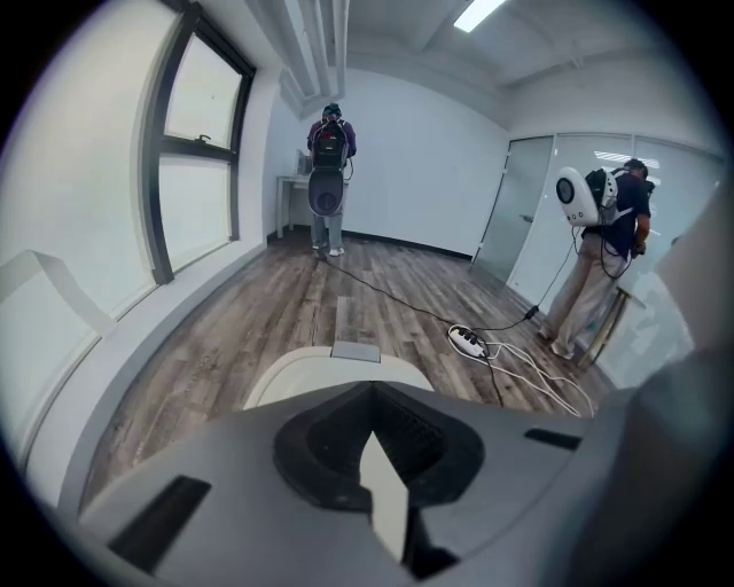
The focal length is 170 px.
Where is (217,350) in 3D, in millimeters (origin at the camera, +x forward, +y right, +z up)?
(554, -618, -230)

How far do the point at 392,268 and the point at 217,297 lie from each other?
144.1cm

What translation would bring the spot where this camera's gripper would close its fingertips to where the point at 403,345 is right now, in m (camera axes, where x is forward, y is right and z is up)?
(0.697, 0.160, -0.197)

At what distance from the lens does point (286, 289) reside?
1031mm

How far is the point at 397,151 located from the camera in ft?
6.45

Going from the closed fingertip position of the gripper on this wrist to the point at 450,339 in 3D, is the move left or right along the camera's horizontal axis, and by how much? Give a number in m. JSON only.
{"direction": "right", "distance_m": 0.450}

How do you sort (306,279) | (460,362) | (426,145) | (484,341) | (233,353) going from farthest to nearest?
1. (426,145)
2. (306,279)
3. (484,341)
4. (460,362)
5. (233,353)

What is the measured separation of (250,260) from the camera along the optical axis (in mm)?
1283

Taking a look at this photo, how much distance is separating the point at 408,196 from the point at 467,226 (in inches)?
45.18

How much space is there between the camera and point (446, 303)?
127.4 centimetres

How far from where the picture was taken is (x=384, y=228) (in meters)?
2.53

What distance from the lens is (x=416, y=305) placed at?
1157mm

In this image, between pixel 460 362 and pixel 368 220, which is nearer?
pixel 460 362

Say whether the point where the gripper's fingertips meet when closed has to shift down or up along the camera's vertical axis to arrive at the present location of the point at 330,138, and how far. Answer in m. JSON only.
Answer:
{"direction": "up", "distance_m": 1.385}

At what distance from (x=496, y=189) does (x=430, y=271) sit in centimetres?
212.4

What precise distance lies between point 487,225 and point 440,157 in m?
1.40

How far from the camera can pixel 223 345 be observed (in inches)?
22.86

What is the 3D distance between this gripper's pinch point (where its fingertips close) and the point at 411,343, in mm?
774

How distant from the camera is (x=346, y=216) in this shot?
2.38 m

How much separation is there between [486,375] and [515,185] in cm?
293.1

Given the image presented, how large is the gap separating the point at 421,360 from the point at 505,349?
25.64 inches

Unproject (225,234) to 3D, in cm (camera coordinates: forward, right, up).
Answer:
(132.4, -137.0, 57.3)

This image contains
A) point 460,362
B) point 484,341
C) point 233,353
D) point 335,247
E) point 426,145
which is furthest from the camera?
point 426,145

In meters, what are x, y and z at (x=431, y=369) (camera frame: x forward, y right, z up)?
(0.700, 0.279, -0.334)

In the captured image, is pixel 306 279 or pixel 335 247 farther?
pixel 335 247

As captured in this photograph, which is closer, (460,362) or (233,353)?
(233,353)

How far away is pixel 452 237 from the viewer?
2.67 m
